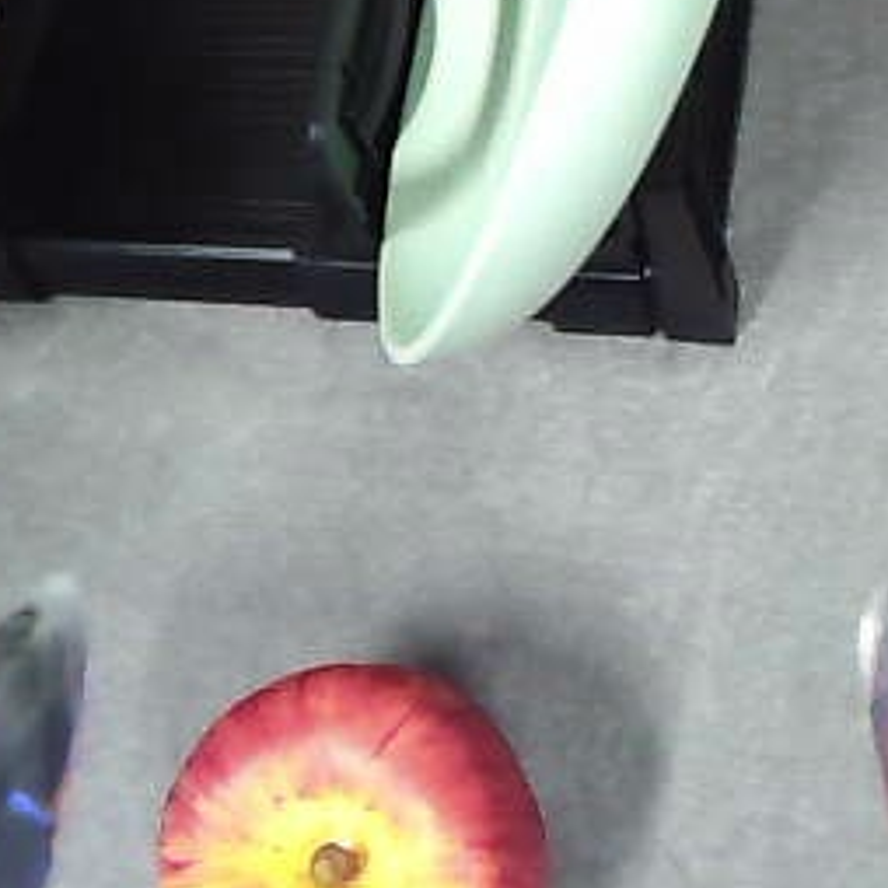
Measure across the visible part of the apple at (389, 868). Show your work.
Actual size ~ 7.0 cm
Edge pixels: (162, 868), (547, 868)
Size in pixels = 547 - 162 = 385 px
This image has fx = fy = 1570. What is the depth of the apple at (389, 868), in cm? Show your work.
Depth = focal length * actual size / size in pixels = 1570 * 7.0 / 385 = 28.5 cm
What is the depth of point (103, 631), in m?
0.369
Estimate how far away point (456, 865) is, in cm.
27.8
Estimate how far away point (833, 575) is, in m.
0.330
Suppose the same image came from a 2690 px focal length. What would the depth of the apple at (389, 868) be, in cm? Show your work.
Depth = focal length * actual size / size in pixels = 2690 * 7.0 / 385 = 48.9 cm
